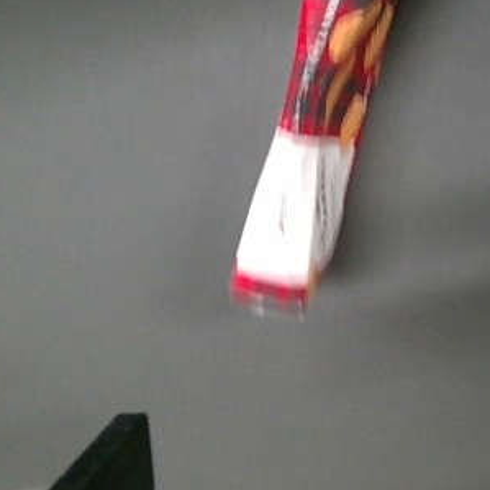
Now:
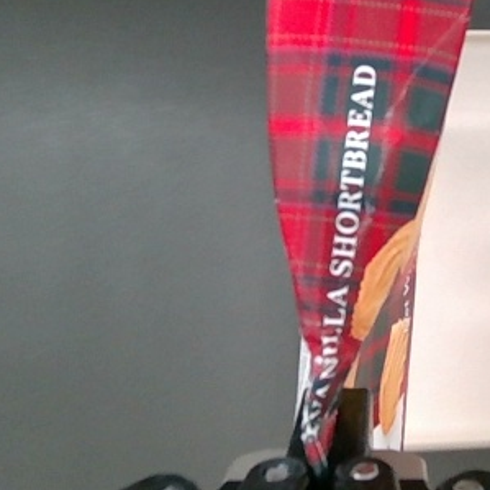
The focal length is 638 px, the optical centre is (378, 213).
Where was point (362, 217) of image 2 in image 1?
moved
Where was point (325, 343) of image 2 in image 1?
moved
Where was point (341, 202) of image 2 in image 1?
moved
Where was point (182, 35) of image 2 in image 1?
out of view
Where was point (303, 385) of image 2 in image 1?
moved
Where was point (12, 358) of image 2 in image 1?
out of view
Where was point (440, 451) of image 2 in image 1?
out of view
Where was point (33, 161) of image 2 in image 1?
out of view
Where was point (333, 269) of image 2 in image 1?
moved
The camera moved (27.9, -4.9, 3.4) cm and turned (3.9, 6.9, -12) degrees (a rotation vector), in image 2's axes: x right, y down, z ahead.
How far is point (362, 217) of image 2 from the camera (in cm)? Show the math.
Match in image 1: it moved, so can't triangulate
Depth by eye ≈ 12.9 cm
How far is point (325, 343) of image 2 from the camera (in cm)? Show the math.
Match in image 1: it moved, so can't triangulate
Depth by eye ≈ 13.3 cm
